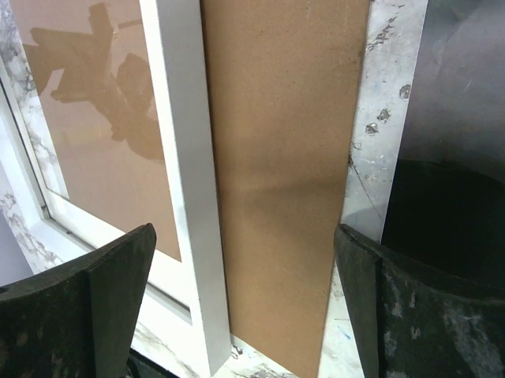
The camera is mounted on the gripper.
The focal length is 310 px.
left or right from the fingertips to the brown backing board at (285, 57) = right
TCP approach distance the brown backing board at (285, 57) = 0.045 meters
